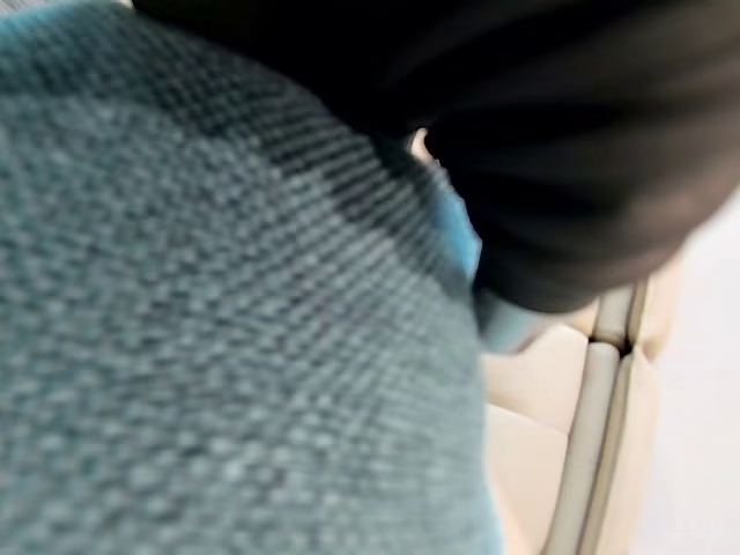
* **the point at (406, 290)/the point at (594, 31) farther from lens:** The point at (406, 290)
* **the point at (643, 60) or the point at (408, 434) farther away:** The point at (408, 434)
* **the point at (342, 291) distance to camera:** 7cm
